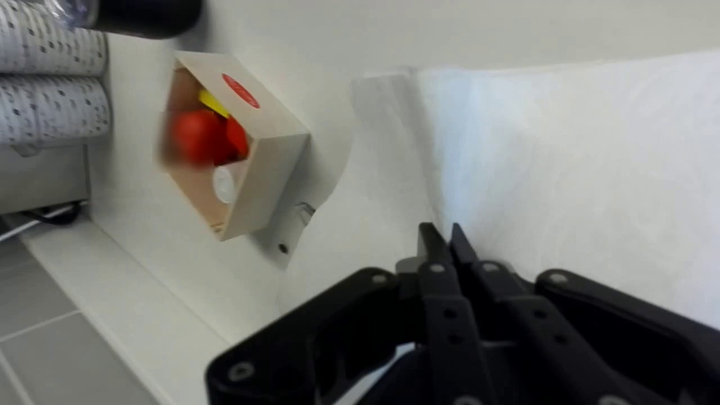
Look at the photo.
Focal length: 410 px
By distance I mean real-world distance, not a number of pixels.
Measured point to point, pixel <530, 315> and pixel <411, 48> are 253mm apart.
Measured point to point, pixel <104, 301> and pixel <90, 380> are 134mm apart.
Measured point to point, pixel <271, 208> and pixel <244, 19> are 189mm apart.
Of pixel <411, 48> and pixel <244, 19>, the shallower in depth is pixel <411, 48>.
